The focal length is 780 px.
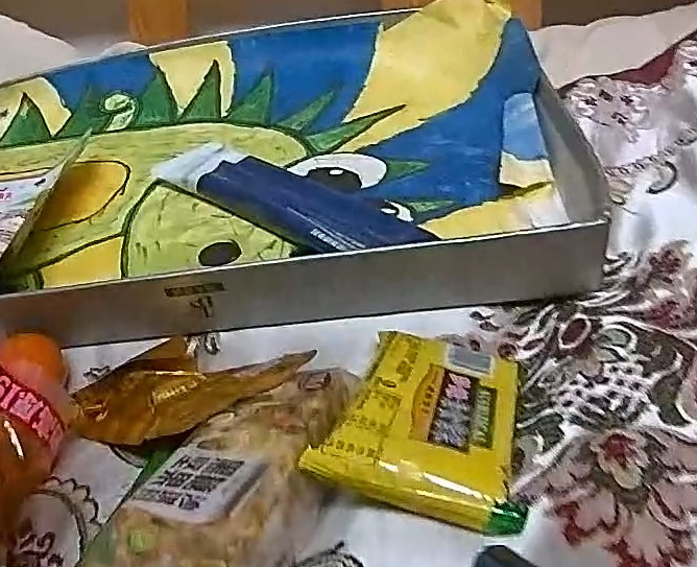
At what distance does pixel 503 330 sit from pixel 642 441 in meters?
0.095

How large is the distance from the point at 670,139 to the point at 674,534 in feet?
0.788

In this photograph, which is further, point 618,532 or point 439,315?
point 439,315

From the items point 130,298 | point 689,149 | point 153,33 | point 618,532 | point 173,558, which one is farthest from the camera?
point 153,33

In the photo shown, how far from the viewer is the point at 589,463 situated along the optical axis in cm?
21.4

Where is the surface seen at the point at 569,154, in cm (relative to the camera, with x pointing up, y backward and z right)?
(6.1, -35.3, 10.4)

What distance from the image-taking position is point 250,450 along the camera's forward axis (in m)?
0.192

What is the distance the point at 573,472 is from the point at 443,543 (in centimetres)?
4.8

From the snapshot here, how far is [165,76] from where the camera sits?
49.5cm

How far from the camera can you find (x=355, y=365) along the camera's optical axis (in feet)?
0.974

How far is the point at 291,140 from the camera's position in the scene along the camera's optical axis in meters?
0.438

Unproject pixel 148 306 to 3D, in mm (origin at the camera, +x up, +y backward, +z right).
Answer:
(-9, -307, -80)

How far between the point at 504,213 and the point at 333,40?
198mm

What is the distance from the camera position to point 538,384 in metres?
0.263

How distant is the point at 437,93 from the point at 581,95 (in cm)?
9.0

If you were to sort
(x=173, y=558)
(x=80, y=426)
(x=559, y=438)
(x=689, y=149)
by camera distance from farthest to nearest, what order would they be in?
1. (x=689, y=149)
2. (x=80, y=426)
3. (x=559, y=438)
4. (x=173, y=558)

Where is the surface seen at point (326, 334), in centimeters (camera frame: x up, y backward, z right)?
(-2.0, -31.1, -0.9)

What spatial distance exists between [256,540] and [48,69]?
1.499ft

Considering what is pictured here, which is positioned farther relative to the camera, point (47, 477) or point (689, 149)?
point (689, 149)

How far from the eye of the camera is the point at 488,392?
24.6 centimetres

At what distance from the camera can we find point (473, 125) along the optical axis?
0.420 meters

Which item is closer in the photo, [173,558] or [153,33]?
[173,558]

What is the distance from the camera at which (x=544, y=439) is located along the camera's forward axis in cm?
22.6
